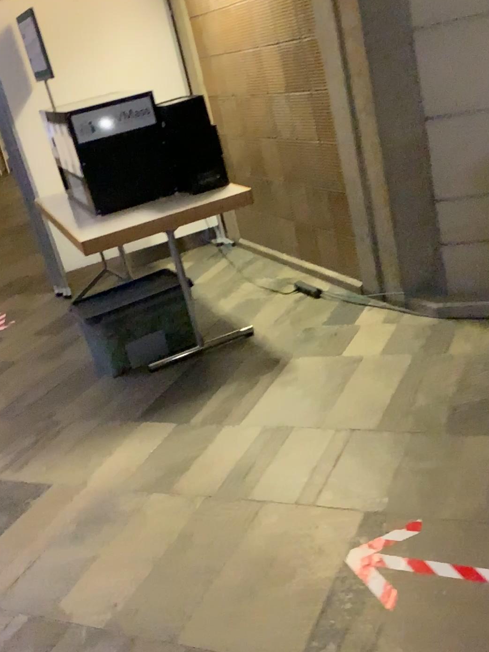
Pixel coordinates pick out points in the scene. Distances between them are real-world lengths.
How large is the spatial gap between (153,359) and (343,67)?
166cm

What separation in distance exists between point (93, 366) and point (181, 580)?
1.77 meters

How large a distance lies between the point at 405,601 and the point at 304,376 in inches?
56.6

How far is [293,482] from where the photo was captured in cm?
253

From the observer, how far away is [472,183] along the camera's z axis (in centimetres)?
343

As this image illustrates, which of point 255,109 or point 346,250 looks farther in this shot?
point 255,109

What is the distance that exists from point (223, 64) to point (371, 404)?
8.43ft

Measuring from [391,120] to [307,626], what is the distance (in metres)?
2.33

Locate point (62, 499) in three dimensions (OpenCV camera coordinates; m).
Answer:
(-0.67, 0.64, 2.76)

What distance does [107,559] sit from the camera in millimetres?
2359

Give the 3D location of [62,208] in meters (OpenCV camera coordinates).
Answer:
(-1.01, -0.65, 4.12)

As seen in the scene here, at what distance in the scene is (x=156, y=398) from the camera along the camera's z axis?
3390mm

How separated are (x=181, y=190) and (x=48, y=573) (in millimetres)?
2001

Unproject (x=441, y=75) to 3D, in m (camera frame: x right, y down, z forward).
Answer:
(0.88, -1.12, 3.29)

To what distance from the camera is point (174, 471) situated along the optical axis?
2768 mm

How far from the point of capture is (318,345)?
140 inches

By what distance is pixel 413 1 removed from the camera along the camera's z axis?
3.21 metres

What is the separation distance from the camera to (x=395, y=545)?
6.94ft

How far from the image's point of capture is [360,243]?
3.67 meters
